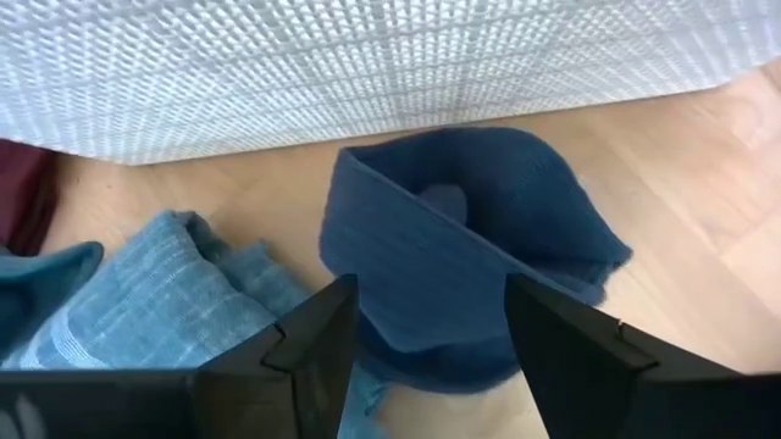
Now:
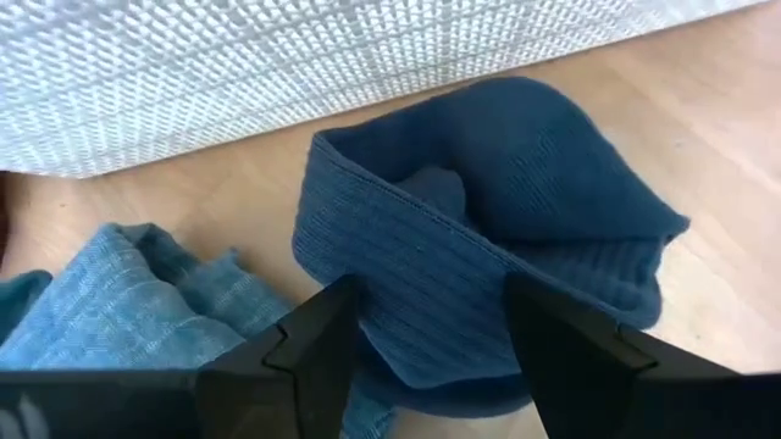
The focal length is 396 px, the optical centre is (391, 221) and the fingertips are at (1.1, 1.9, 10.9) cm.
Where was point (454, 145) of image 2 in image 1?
[461, 168]
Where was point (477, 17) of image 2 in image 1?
[487, 83]
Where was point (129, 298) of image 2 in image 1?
[186, 273]
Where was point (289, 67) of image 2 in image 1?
[322, 86]
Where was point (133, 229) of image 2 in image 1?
[182, 216]
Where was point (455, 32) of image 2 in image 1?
[468, 90]
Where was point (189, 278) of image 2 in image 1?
[224, 261]
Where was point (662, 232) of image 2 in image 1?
[611, 258]
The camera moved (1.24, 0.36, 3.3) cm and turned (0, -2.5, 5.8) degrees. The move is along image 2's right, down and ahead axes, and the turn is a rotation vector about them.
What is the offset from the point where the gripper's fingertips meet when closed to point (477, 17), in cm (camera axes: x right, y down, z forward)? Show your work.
Same point in image 1: (487, 83)
Lens distortion: small
Without the rotation = (487, 83) rotated by (0, 2.5, -5.8) degrees = (491, 72)
Disparity in y = 72 - 17 = 55 px
Pixels from centre = 72 - 221 = -149 px
Depth = (focal length * move down - pixels from centre * move ahead) / disparity = (396 * 0.36 - (-149) * 3.3) / 55 = (142.56 - (-491.7)) / 55 = 634.26 / 55 = 11.5 cm
Right of the camera = (x - centre x) * depth / focal length = (477 - 391) * 11.5 / 396 = 2.5 cm
Down from the camera = (y - centre y) * depth / focal length = (17 - 221) * 11.5 / 396 = -5.9 cm
Offset = (right, down, depth) - fingertips = (2.5, -5.9, 11.5) - (1.1, 1.9, 10.9) = (1.4, -7.8, 0.6) cm
Would the fingertips close on that exact spot? no
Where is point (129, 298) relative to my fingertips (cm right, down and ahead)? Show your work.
Same point in image 1: (186, 273)
Lens distortion: small
Without the rotation = (186, 273) rotated by (0, 2.5, -5.8) degrees = (214, 291)
Disparity in x = 214 - 129 = 85 px
Pixels from centre = 214 - 391 = -177 px
Depth = (focal length * move right - pixels from centre * move ahead) / disparity = (396 * 1.24 - (-177) * 3.3) / 85 = (491.04 - (-584.1)) / 85 = 1075.14 / 85 = 12.6 cm
Right of the camera = (x - centre x) * depth / focal length = (129 - 391) * 12.6 / 396 = -8.3 cm
Down from the camera = (y - centre y) * depth / focal length = (298 - 221) * 12.6 / 396 = 2.4 cm
Offset = (right, down, depth) - fingertips = (-8.3, 2.4, 12.6) - (1.1, 1.9, 10.9) = (-9.4, 0.5, 1.7) cm
Would the fingertips close on that exact spot? no
